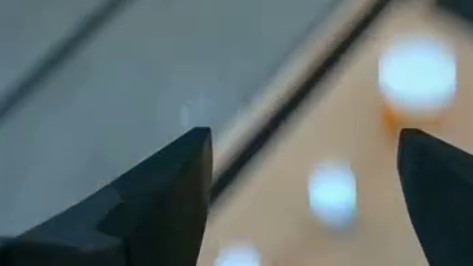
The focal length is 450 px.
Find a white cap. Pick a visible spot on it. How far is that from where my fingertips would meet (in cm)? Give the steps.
Where the fingertips would meet: pixel (307, 146), depth ≈ 11.0 cm
White cap: pixel (417, 64), depth ≈ 26.6 cm
Forward = object depth - fingertip depth = 26.6 - 11.0 = 15.6 cm
Right of the fingertips ≈ 8.0 cm
Down from the fingertips ≈ -2.2 cm
Straight-line distance = √(forward² + right² + down²) = √(15.6² + 8.0² + (-2.2)²) = 17.7 cm
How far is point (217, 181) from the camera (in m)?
0.342
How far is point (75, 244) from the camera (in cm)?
5.4
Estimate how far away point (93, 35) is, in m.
1.607
